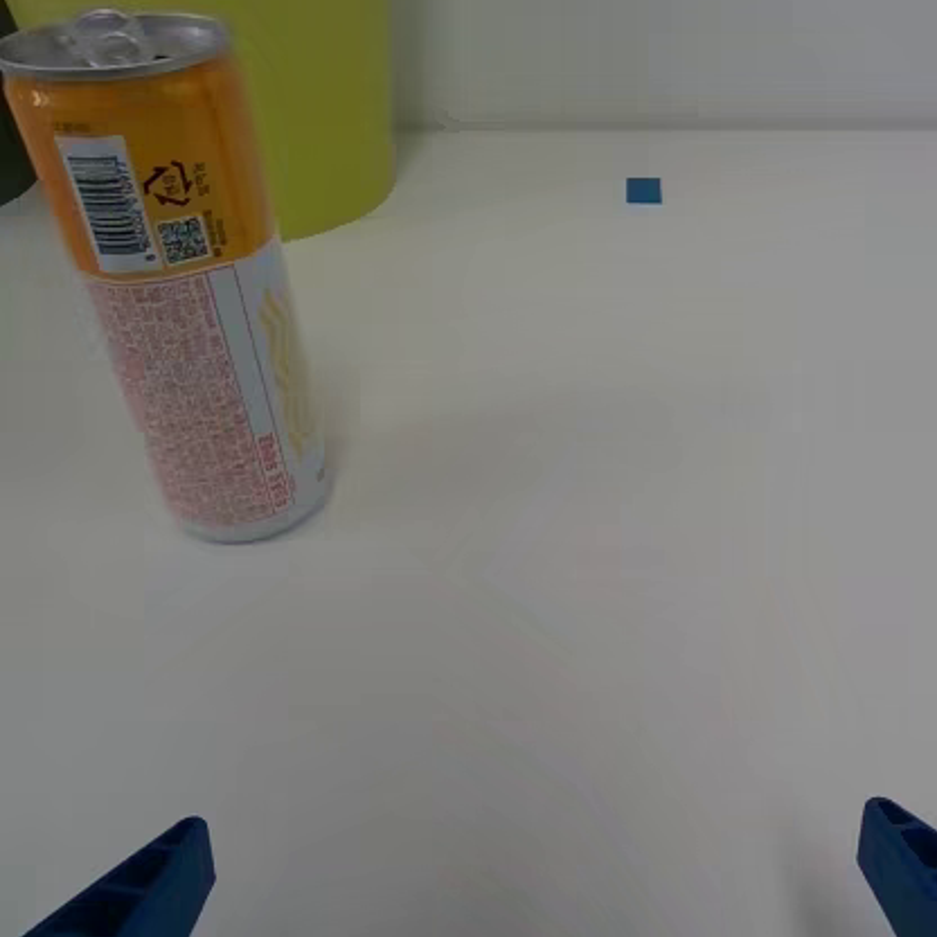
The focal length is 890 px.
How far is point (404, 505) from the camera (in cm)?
28.8
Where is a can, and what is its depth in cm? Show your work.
Position in the image: (199, 287)
Edge pixels: (101, 9), (260, 540)
Apparent size = √((260 - 101)² + (540 - 9)²) = 554 px
Actual size ≈ 14.1 cm
Distance = focal length × actual size / apparent size = 890 × 14.1 / 554 = 22.7 cm
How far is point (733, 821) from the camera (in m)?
0.203
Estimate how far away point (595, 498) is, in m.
0.289
